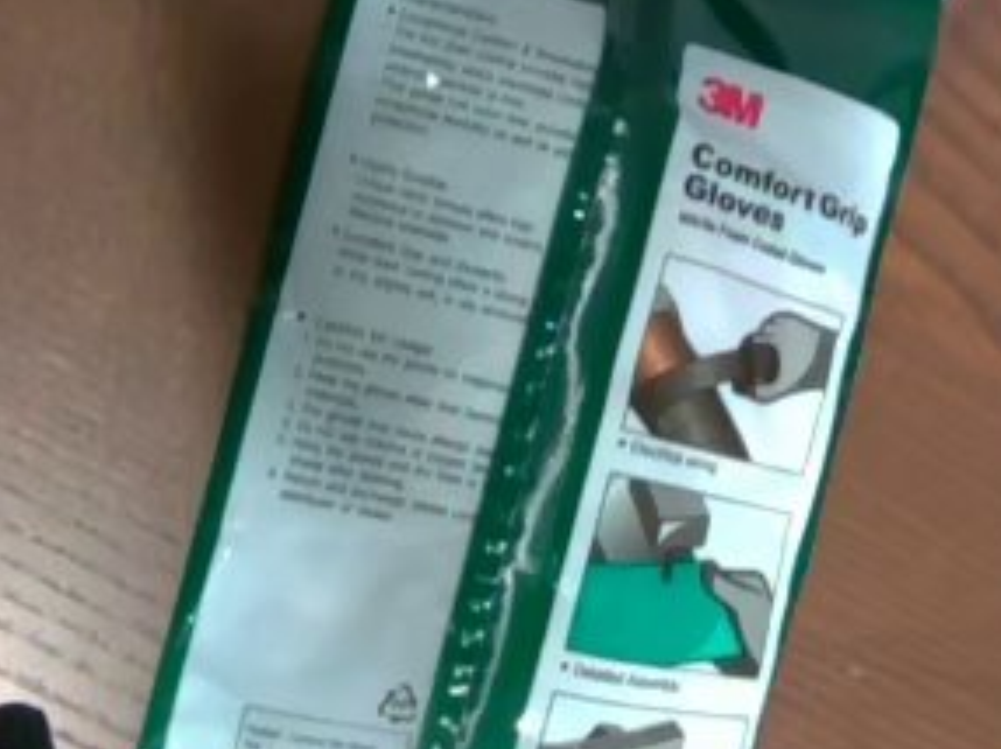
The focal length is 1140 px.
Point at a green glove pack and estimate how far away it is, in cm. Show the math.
Position in the image: (628, 61)
Edge pixels: (238, 369), (814, 517)
Size in pixels = √((814 - 238)² + (517 - 369)²) = 595 px
Actual size ≈ 13.3 cm
Depth = focal length · actual size / size in pixels = 1140 · 13.3 / 595 = 25.5 cm
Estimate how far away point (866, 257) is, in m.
0.265
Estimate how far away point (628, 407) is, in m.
0.241
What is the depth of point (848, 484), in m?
0.280
